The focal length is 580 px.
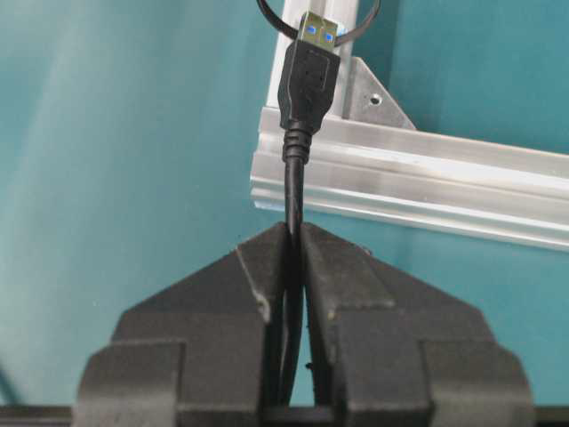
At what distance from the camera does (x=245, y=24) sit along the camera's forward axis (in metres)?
0.27

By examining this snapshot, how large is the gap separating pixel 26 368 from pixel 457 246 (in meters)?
0.18

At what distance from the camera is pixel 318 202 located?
0.23 metres

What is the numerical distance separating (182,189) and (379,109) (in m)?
0.09

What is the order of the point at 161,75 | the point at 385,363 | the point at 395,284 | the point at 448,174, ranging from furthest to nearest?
1. the point at 161,75
2. the point at 448,174
3. the point at 395,284
4. the point at 385,363

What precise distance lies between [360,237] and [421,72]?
83mm

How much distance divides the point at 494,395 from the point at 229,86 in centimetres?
20.5

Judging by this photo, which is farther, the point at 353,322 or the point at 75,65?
the point at 75,65

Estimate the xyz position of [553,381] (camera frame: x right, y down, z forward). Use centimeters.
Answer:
(10.6, 6.2, 22.4)

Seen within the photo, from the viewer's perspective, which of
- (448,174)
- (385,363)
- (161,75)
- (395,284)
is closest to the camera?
(385,363)

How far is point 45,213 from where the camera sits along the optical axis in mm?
241

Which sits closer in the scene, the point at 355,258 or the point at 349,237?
the point at 355,258

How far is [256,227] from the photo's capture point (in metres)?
0.24

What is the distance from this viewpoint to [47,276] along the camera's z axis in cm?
23.4

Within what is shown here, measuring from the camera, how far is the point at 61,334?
8.97 inches

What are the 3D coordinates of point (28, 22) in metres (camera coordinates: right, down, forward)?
(-0.117, -0.092, 0.266)

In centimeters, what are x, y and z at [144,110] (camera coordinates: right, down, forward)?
(-6.0, -4.9, 25.4)

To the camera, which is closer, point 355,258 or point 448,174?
point 355,258

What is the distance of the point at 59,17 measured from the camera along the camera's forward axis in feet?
0.87

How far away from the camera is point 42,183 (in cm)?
24.5

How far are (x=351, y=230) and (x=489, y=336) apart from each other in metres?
0.16

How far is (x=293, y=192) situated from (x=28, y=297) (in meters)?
0.14

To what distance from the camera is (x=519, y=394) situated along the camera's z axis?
0.08 metres
